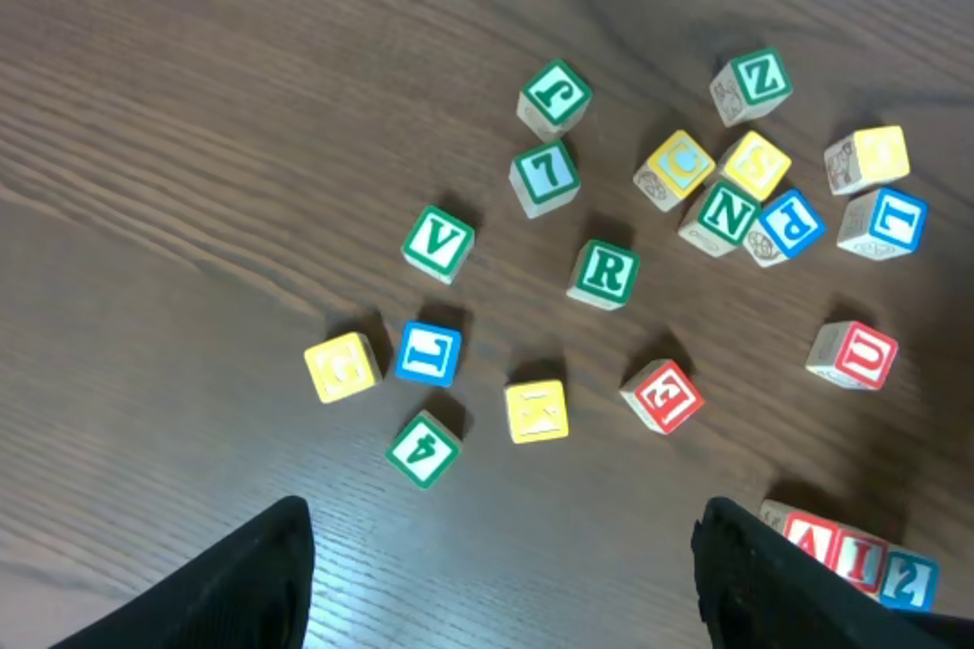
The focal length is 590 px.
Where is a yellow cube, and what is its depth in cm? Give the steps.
Location: (538, 413)
Opposite edges: (533, 382), (540, 441)
Apparent size = √((540 − 533)² + (441 − 382)²) = 59 px
Real size ≈ 3.2 cm
Distance from the camera = focal length × real size / apparent size = 590 × 3.2 / 59 = 32.0 cm
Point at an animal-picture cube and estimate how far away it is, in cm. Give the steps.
Location: (882, 226)
Opposite edges: (871, 259), (894, 192)
Apparent size = √((894 − 871)² + (259 − 192)²) = 71 px
Real size ≈ 4.0 cm
Distance from the camera = focal length × real size / apparent size = 590 × 4.0 / 71 = 33.2 cm
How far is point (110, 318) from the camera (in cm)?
33.5
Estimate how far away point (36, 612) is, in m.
0.321
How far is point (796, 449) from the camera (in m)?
0.350
